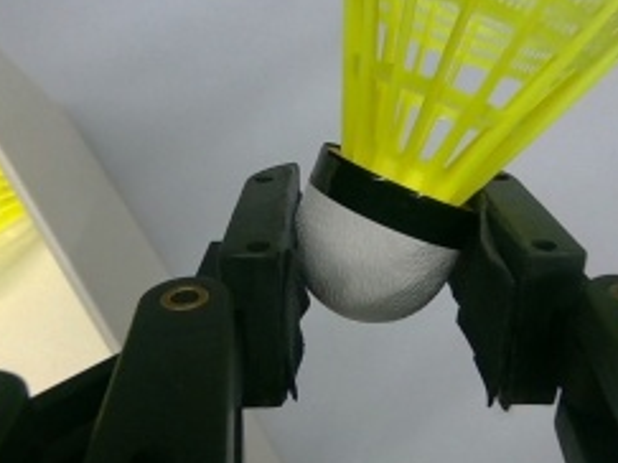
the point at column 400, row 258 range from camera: 9cm
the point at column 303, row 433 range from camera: 25cm
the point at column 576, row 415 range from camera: 8cm
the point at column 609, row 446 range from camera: 7cm
